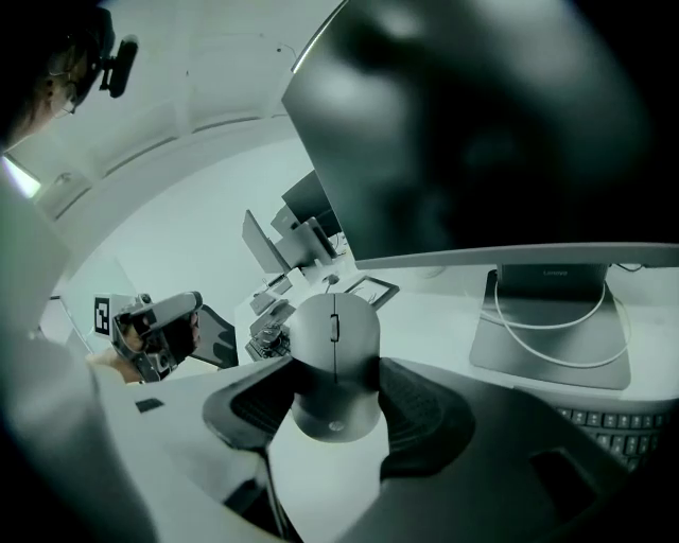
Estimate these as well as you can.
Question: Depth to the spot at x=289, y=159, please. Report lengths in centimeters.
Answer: 230cm, roughly.

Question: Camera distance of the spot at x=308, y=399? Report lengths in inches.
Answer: 3in, roughly.

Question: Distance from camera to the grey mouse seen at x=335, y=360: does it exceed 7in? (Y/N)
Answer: N

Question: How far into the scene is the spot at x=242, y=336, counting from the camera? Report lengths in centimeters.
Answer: 64cm.

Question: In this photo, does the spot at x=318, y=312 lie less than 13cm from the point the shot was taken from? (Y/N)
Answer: Y

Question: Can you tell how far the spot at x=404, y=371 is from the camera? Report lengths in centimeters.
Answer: I'd estimate 7cm.

